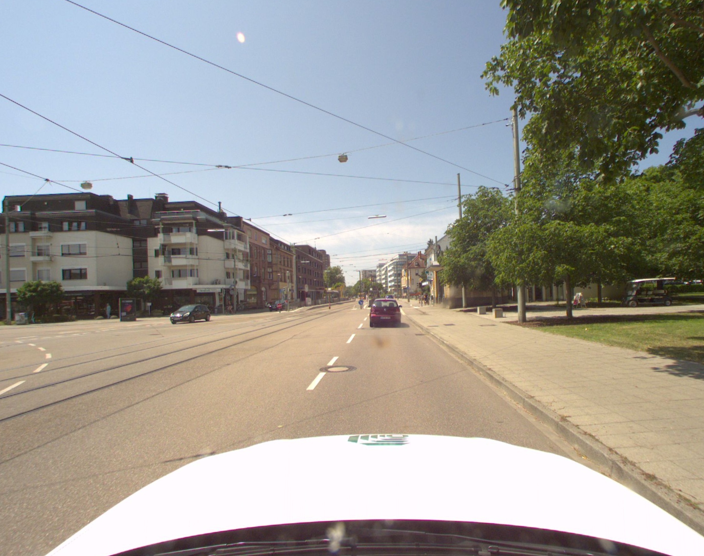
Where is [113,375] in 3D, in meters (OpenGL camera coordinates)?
(-5.45, -2.22, -8.82)

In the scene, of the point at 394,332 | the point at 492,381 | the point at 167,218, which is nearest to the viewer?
the point at 492,381

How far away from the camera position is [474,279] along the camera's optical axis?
2710 centimetres

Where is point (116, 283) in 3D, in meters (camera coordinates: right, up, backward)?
(-28.68, -0.78, -47.50)

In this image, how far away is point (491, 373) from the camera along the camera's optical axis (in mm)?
6631

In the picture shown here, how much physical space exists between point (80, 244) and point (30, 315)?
989 cm

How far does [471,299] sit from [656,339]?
25.7m

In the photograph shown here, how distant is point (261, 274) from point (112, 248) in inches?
1028

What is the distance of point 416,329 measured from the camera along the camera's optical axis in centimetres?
1737

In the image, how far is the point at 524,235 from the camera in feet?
49.4

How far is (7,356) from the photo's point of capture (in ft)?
44.1

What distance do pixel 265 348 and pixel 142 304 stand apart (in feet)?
146

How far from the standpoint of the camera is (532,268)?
1519 cm

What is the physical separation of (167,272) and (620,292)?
5185 cm

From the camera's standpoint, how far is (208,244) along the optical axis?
50.1m

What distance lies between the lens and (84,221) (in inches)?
1753

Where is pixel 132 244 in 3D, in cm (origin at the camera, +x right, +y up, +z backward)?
(-2474, 363, -4400)

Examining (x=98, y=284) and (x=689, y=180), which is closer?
(x=689, y=180)

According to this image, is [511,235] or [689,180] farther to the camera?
[511,235]

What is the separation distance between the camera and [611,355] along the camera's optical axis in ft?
23.9

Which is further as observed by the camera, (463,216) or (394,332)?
(463,216)

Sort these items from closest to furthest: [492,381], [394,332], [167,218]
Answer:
[492,381], [394,332], [167,218]

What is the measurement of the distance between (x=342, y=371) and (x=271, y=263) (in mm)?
68853
